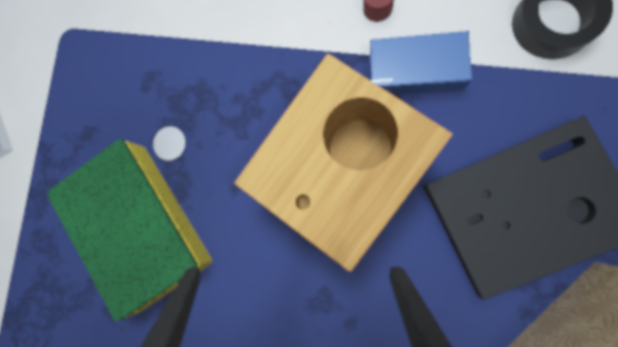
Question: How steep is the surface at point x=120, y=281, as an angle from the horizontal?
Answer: 0°

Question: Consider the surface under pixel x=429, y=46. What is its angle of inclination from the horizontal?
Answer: 0°

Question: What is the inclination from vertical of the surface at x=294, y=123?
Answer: 90°

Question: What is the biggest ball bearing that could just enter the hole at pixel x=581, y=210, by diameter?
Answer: 0.6in

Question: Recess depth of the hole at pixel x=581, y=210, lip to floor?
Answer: 0.4in

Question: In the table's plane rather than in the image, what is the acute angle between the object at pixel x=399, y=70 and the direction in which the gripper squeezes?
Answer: 0°

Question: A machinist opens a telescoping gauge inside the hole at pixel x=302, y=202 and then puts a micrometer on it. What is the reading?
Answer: 0.3in

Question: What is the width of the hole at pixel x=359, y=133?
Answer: 1.5in

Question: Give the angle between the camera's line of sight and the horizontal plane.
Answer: 81°

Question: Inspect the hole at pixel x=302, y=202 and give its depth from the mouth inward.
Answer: 0.6in

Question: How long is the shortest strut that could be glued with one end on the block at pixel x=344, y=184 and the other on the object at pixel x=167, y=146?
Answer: 2.8in

